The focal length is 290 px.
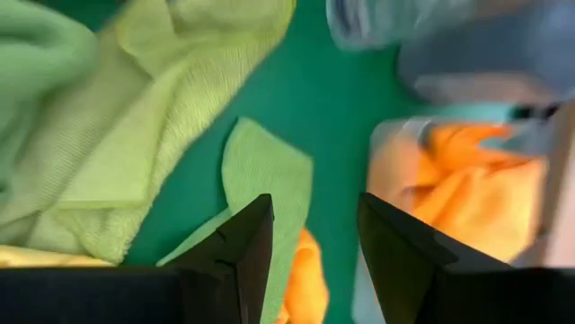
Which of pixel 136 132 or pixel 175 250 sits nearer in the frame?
pixel 136 132

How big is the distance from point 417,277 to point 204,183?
20.0 cm

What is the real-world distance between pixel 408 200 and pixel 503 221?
0.278 ft

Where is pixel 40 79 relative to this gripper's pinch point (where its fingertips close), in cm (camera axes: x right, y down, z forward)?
(-12.7, -5.7, 2.8)

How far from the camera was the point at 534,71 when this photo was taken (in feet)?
0.690

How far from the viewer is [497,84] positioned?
0.231 m

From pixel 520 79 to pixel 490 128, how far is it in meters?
0.066

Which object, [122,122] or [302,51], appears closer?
[122,122]

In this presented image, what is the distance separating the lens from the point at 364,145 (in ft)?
0.996

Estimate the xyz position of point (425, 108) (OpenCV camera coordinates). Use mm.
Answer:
(160, -59, 332)

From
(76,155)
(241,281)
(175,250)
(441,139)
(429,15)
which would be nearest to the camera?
(241,281)

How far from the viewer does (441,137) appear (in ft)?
0.892

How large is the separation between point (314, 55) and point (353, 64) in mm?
44

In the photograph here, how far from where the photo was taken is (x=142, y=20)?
183 mm

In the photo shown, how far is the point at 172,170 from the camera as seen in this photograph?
0.749 feet

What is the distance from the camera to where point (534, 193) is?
0.904 feet

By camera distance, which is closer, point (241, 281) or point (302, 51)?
point (241, 281)

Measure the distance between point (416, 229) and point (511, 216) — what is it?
0.257m

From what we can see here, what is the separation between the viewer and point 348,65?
28.3 centimetres

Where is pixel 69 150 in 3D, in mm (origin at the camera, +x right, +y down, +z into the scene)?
(-129, -6, 173)

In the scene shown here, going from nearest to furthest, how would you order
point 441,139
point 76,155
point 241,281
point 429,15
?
1. point 241,281
2. point 76,155
3. point 429,15
4. point 441,139

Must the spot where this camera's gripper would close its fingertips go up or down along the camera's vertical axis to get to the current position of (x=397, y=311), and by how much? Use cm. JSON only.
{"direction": "down", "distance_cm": 2.2}

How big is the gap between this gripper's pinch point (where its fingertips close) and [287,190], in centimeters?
13.5

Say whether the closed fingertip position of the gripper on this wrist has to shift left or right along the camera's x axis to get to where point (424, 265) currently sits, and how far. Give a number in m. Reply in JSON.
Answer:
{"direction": "right", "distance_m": 0.020}

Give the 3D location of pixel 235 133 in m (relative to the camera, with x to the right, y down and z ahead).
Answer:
(-0.041, -0.022, 0.243)

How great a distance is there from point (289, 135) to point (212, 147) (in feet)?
0.231

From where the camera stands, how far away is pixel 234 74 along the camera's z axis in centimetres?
21.4
